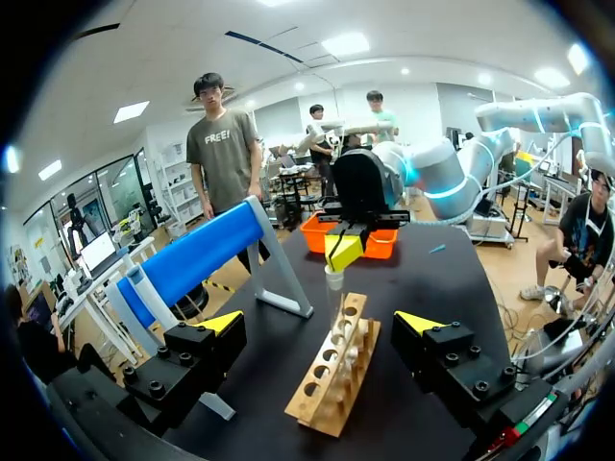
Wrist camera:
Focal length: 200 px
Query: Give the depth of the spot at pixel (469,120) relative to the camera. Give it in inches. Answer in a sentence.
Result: In camera coordinates, the spot at pixel (469,120) has a depth of 134.6 in.
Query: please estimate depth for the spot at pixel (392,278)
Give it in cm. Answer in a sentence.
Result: The range from the camera to the spot at pixel (392,278) is 50.3 cm.
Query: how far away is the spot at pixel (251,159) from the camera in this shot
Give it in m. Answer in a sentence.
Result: Relative to the camera, the spot at pixel (251,159) sits at a depth of 1.096 m.
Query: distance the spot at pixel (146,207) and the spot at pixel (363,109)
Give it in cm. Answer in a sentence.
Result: Going straight from the spot at pixel (146,207) to the spot at pixel (363,109) covers 624.0 cm.
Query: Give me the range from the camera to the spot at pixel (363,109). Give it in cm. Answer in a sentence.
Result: In camera coordinates, the spot at pixel (363,109) has a depth of 440.1 cm.
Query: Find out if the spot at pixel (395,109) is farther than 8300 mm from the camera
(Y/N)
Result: N.
